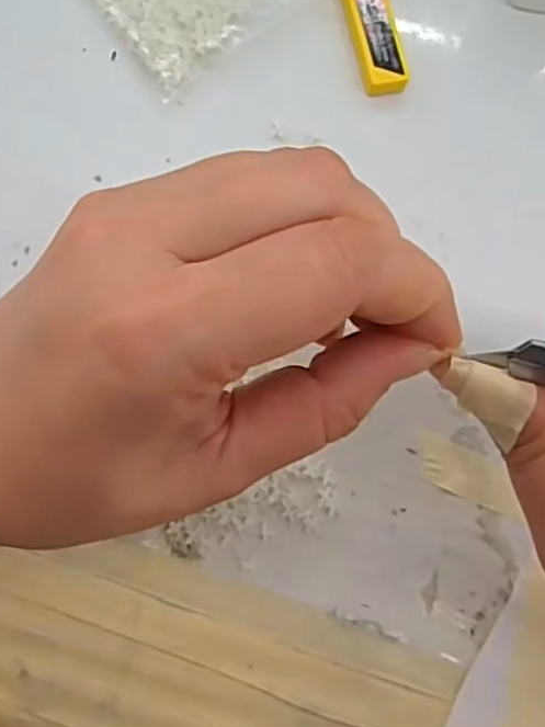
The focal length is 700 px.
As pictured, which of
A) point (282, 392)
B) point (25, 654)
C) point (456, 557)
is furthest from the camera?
point (456, 557)

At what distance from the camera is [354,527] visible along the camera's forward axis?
229 millimetres

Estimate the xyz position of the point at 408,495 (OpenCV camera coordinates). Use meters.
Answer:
(0.043, 0.042, 0.232)

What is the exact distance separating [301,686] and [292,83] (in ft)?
0.656

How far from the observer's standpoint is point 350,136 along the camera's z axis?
0.252 meters

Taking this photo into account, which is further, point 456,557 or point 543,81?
point 543,81

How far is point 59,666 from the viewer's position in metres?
0.209

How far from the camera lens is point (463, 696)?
0.222m

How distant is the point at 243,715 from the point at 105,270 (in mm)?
149

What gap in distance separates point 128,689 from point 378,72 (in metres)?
0.218

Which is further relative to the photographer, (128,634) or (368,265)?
(128,634)

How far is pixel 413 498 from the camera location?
0.232 metres

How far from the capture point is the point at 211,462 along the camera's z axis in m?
0.150

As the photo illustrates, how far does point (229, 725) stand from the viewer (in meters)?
0.210

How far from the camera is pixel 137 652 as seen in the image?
210 millimetres

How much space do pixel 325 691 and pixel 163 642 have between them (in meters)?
0.049

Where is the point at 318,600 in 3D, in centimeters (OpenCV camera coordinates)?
(1.4, 7.3, 22.5)

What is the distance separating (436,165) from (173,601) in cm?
17.3

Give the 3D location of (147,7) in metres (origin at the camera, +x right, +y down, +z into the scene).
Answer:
(-0.046, -0.131, 0.245)

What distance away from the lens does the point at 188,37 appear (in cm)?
24.6

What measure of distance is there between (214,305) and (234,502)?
119 millimetres

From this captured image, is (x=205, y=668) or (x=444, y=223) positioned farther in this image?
(x=444, y=223)

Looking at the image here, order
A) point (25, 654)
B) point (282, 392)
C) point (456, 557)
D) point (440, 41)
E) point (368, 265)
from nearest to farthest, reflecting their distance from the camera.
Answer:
point (368, 265), point (282, 392), point (25, 654), point (456, 557), point (440, 41)
